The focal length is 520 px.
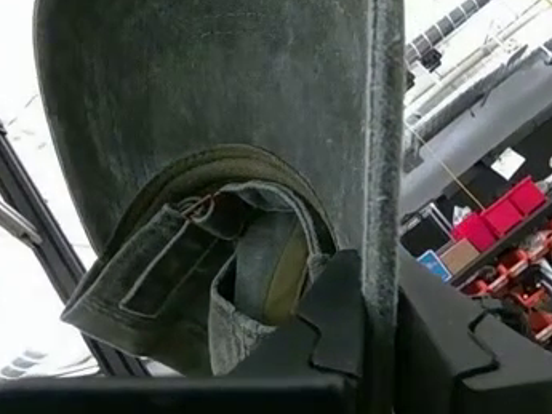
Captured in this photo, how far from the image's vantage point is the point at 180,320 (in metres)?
0.175

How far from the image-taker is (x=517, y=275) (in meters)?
2.077

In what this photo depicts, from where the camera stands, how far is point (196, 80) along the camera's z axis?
0.170 meters

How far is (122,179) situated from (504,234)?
2.186m

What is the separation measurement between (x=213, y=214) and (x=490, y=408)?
0.125m

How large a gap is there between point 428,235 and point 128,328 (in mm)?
4832

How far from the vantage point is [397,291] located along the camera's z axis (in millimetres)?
82

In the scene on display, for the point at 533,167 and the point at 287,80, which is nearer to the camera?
the point at 287,80

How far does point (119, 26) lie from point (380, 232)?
0.127 metres

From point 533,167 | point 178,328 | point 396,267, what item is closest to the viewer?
point 396,267

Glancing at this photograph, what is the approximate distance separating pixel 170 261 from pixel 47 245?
0.572 m

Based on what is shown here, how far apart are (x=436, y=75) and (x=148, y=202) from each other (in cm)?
523.9

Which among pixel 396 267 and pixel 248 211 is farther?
pixel 248 211

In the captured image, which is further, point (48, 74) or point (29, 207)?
point (29, 207)

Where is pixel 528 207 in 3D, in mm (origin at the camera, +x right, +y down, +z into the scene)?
(1076, 1, 2119)

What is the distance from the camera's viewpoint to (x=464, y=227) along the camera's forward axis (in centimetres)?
219.1

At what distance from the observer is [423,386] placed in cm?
7.1

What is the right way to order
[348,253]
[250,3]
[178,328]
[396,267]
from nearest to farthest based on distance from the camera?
[396,267] < [348,253] < [250,3] < [178,328]

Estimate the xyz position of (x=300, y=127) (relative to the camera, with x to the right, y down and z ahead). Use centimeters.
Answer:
(0.7, -2.4, 15.4)

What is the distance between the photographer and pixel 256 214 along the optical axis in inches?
6.57

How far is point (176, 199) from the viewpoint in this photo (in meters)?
0.174

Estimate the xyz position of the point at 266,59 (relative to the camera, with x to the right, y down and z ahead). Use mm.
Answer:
(-3, -45, 155)

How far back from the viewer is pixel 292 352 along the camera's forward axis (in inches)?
2.51
